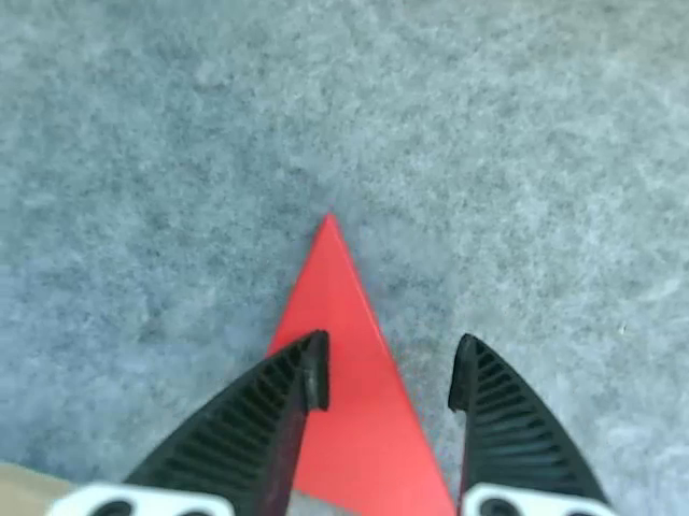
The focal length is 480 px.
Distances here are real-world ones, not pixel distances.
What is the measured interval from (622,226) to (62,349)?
0.15 m

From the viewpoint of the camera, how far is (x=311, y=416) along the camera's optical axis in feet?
0.40

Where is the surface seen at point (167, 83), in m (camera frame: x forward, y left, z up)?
(0.125, 0.049, 0.045)

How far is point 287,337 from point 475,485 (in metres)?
0.06

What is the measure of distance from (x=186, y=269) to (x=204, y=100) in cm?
4.4

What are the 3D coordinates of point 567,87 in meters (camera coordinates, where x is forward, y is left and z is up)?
(0.129, -0.056, 0.045)

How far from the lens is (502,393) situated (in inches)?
3.94

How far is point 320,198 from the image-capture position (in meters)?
0.13

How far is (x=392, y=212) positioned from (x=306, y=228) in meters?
0.02

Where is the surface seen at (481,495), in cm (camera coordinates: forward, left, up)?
(7.5, -1.9, -3.6)

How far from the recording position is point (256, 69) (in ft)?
0.41

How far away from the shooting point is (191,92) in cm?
12.6

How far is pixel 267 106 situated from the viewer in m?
0.13

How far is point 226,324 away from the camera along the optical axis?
126 mm

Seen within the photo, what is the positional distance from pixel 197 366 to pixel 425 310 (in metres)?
0.06

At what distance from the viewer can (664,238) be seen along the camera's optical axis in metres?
0.13

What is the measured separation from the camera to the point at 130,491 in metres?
0.07

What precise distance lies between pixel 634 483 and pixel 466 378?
0.209 ft
